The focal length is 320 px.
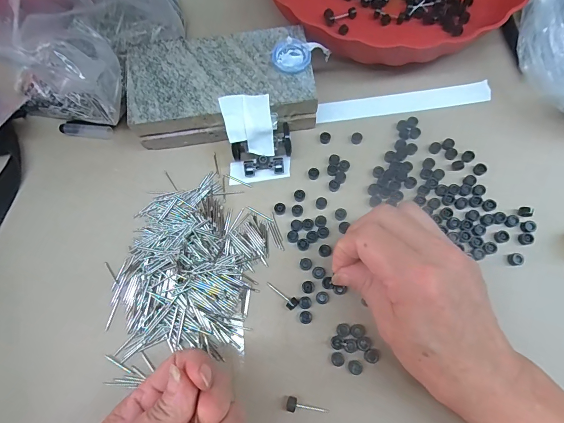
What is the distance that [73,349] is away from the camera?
27.1 cm

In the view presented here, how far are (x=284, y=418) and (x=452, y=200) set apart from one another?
20.3 centimetres

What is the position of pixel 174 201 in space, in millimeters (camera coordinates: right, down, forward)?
(-88, -8, 265)

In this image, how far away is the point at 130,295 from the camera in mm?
244

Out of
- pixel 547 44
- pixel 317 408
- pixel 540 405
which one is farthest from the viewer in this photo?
pixel 547 44

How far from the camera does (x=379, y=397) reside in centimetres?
22.0

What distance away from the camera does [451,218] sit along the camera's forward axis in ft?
0.828

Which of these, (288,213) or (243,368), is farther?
(288,213)

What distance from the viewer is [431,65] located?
29.9 cm

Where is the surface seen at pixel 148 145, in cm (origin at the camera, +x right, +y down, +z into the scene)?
(-11.3, -5.5, 27.4)

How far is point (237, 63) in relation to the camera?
0.865ft

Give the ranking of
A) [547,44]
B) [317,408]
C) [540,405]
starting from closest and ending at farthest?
[540,405] < [317,408] < [547,44]

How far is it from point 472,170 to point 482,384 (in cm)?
16.7

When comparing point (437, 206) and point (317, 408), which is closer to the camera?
point (317, 408)

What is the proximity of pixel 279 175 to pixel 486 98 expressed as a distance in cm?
19.8

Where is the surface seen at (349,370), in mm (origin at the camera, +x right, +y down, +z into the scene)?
(47, 111, 225)

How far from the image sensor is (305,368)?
0.226 m

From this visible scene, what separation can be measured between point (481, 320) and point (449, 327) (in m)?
0.021

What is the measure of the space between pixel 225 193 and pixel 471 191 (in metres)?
0.199

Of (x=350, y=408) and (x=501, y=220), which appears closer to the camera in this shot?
(x=350, y=408)

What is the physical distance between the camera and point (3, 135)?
27.7 cm

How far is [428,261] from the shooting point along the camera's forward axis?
17.3cm

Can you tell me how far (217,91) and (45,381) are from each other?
268mm
